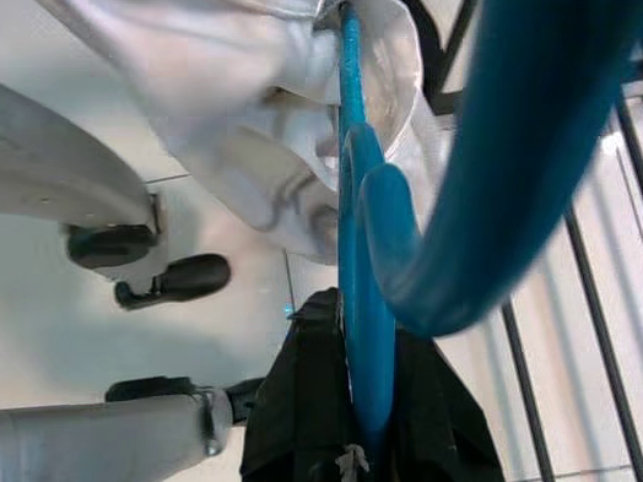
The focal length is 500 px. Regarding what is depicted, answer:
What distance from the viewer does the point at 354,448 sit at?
0.064m

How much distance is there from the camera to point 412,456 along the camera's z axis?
0.205 ft

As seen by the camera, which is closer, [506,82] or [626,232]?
[506,82]

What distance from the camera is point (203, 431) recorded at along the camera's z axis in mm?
430

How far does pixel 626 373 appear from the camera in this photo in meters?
0.699

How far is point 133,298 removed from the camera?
71.3cm

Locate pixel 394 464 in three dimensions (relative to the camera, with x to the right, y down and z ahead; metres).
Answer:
(0.010, 0.030, 0.065)

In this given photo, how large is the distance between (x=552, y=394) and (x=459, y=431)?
0.727 meters

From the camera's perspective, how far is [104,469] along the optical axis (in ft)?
0.980

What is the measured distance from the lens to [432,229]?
0.200 ft

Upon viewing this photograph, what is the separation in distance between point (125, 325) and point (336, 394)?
29.34 inches

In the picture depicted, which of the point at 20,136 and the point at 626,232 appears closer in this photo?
the point at 20,136

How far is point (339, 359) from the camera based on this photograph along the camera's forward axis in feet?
0.247

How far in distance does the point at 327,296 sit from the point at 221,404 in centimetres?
44.5

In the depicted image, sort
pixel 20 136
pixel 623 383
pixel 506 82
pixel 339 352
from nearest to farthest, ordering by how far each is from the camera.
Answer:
pixel 506 82
pixel 339 352
pixel 20 136
pixel 623 383

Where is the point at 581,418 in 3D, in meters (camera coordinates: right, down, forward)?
(0.360, 0.247, 0.690)

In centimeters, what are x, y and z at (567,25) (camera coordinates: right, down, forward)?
(2.6, -2.3, 5.3)

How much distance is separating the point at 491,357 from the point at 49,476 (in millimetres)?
597

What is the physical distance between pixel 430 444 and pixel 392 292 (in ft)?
0.066

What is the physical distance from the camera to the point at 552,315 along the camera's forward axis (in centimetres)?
72.0

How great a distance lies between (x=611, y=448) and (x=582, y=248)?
0.914 feet

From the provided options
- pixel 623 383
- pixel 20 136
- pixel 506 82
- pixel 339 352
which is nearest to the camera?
pixel 506 82

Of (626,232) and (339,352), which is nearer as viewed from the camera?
(339,352)
